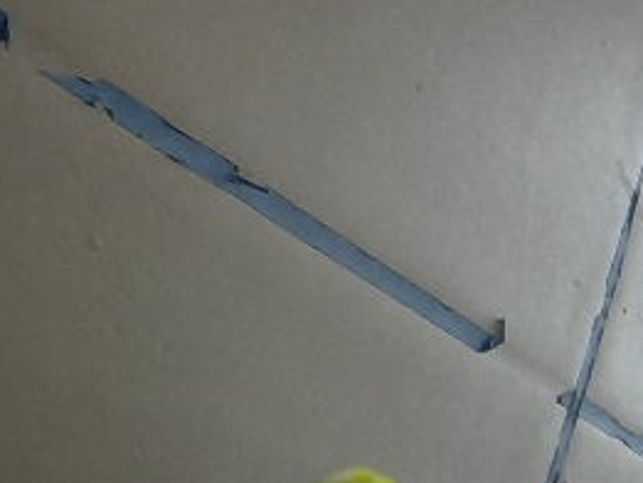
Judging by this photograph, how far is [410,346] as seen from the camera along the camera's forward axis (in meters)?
0.48

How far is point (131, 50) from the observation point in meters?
0.35

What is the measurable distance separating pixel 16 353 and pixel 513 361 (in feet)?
0.89

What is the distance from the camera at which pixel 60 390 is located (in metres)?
0.35

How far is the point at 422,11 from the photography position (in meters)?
0.46

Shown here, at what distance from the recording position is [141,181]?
361 mm

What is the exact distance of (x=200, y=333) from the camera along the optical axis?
38.7 centimetres

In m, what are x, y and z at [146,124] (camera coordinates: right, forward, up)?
(-0.055, 0.360, 0.037)

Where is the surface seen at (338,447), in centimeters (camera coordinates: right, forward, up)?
(0.6, 44.9, -8.0)

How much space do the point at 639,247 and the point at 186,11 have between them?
0.33 meters

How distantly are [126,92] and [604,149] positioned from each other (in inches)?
11.85

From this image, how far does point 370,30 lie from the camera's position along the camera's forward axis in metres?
0.43

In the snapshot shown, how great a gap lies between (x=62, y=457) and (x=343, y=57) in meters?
0.18

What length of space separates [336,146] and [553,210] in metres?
0.16

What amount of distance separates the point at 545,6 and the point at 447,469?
0.21 metres

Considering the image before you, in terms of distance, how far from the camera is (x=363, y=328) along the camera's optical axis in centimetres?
45.3

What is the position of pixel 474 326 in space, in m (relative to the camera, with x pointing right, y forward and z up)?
(0.067, 0.509, -0.037)

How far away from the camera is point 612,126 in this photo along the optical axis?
58.1 centimetres
